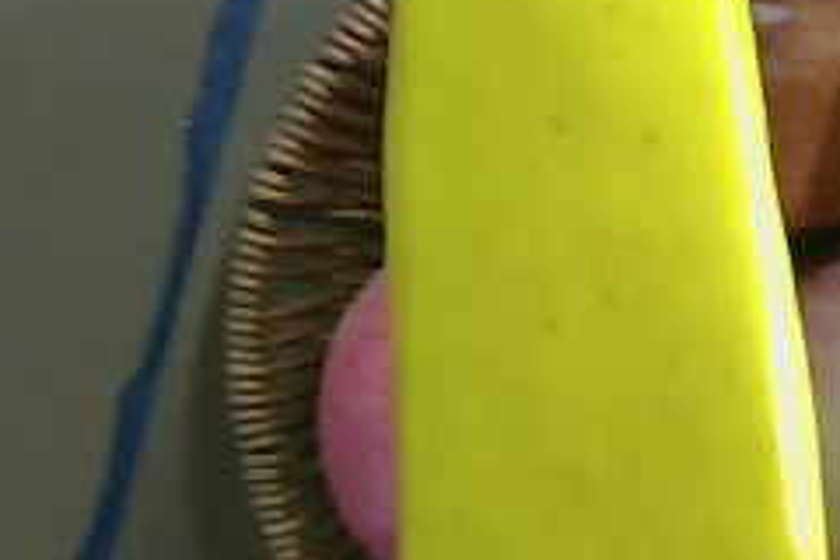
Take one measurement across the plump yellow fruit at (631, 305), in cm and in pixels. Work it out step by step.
True span ≈ 3.5 cm
Endpoints: (396, 314), (791, 299)
Apparent span = √((791 − 396)² + (314 − 299)²) = 395 px
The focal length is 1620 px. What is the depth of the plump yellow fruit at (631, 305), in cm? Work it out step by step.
Depth = focal length × true span / apparent span = 1620 × 3.5 / 395 = 14.4 cm
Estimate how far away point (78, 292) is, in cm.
38.3
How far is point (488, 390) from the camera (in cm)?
14.0
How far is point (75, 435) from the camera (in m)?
0.385
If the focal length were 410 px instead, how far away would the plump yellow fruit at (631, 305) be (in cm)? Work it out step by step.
Depth = focal length × true span / apparent span = 410 × 3.5 / 395 = 3.6 cm
